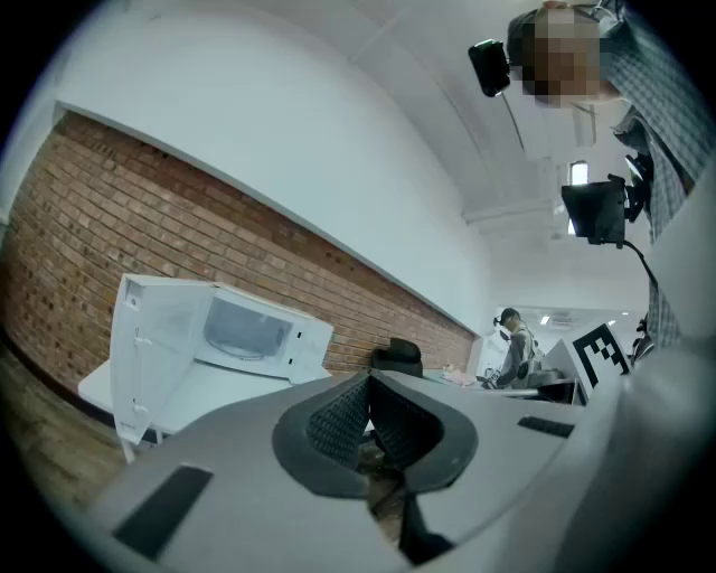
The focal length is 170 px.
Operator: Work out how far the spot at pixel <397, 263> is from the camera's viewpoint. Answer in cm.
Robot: 120.7 cm
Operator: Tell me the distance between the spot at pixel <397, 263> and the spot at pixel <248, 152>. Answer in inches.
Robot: 43.6 in
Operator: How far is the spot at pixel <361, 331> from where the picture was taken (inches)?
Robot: 48.1 in
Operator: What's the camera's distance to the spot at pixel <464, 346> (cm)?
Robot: 264.8 cm
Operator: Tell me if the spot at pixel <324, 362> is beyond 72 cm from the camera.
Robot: yep
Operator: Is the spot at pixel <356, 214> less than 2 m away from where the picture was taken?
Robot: yep
